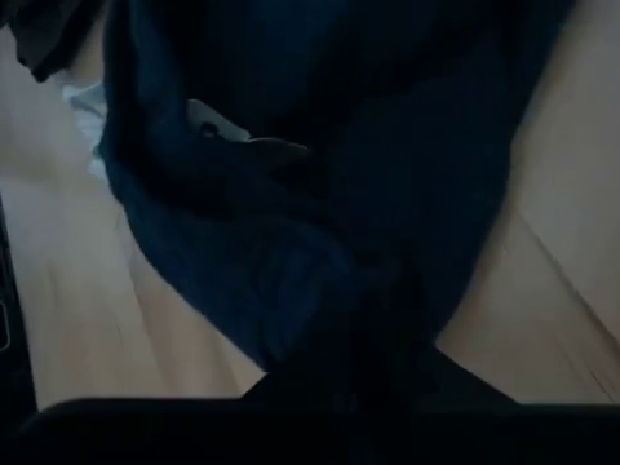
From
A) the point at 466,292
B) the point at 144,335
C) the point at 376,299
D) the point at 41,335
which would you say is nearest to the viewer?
the point at 376,299

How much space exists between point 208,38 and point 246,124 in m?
0.04

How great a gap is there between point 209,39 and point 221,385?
0.15 metres

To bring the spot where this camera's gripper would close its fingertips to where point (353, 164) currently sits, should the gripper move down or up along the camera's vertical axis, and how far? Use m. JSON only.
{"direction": "up", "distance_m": 0.043}

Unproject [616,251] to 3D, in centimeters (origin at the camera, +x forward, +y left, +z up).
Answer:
(10.8, -8.0, -0.5)

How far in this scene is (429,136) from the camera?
0.13 meters

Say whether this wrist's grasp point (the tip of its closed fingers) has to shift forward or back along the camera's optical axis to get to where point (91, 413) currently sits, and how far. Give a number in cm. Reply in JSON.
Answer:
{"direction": "back", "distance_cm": 7.5}

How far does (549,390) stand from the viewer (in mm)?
115

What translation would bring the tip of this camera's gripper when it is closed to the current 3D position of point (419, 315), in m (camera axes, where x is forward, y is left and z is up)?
(0.021, -0.024, -0.007)

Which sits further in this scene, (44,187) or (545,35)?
(44,187)

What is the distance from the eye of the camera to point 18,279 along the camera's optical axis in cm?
33.3

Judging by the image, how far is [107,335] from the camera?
248mm

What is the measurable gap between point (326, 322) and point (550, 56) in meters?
0.10

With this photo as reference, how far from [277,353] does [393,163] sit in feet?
0.24

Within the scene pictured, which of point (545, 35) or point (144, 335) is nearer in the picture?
point (545, 35)

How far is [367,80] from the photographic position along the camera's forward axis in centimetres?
14.4

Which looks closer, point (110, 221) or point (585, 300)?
point (585, 300)

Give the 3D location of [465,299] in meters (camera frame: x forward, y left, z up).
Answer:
(0.130, -0.048, -0.021)

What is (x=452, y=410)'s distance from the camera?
48 mm

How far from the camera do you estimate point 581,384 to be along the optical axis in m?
0.11

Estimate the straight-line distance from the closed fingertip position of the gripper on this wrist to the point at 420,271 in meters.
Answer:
0.04

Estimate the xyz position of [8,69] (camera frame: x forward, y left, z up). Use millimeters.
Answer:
(380, 277, 150)

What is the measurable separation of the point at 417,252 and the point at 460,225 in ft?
0.05

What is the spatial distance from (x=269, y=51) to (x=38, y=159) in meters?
0.26

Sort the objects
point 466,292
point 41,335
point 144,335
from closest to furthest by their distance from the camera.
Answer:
point 466,292
point 144,335
point 41,335

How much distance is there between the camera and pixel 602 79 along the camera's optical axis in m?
0.11

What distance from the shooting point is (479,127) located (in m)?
0.13
